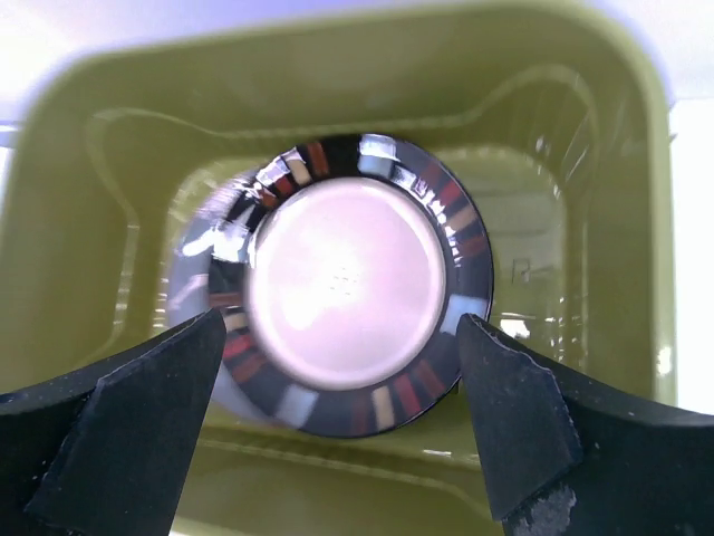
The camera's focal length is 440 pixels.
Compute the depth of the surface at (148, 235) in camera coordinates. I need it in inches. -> 15 in.
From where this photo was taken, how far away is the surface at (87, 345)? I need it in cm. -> 34 cm.
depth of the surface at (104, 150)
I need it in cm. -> 33 cm.
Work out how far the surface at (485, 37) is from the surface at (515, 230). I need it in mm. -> 144 mm.
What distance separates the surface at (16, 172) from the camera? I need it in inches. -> 11 in.
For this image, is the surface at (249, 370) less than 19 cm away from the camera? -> No.
